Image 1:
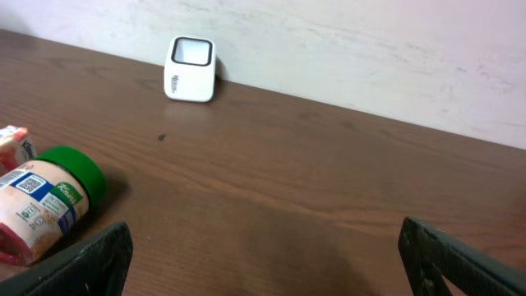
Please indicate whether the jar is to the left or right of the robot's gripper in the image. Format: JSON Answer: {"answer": "left"}
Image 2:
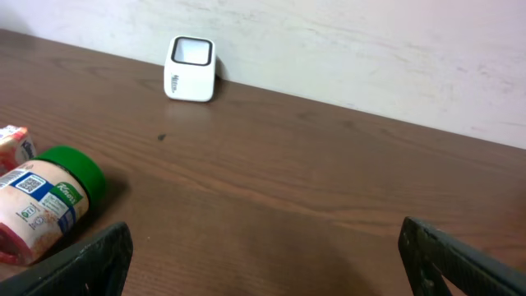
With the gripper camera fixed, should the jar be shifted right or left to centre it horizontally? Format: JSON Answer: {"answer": "right"}
